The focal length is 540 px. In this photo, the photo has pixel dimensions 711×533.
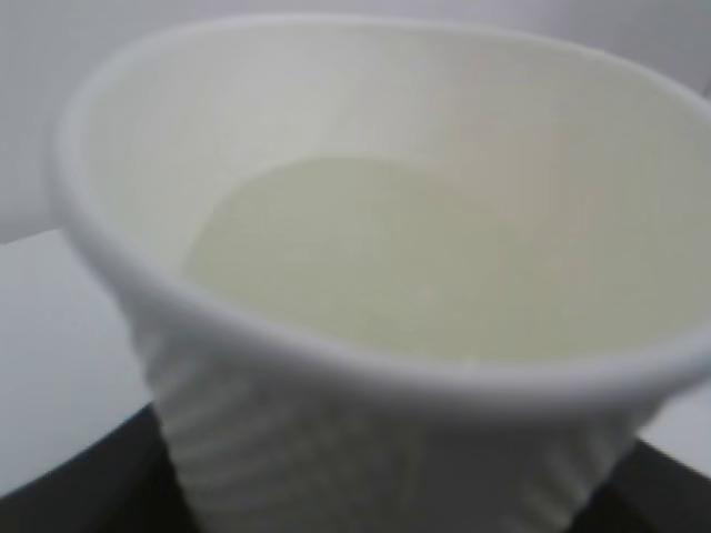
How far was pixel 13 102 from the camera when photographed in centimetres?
26.6

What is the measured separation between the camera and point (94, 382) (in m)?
0.230

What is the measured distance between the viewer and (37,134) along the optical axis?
11.21 inches

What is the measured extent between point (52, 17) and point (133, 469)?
25.5cm

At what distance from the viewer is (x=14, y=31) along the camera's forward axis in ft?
0.814

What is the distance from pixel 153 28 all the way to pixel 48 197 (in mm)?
111

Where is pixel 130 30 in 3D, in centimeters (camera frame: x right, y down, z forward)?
(-11.6, -11.2, 28.4)

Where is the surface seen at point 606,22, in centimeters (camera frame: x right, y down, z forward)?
(31.1, -28.0, 68.4)

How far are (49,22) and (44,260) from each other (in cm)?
11.5

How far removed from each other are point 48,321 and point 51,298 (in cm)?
1.6

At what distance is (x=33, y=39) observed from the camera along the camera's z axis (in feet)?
0.839

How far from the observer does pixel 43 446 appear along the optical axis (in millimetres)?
204

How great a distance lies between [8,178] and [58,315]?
0.087 metres

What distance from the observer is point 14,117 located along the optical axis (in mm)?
271

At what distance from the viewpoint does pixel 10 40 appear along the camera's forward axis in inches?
9.81

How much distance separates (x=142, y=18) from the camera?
28.4cm

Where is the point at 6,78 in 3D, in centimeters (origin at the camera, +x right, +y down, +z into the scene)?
(-16.3, -8.0, 25.8)
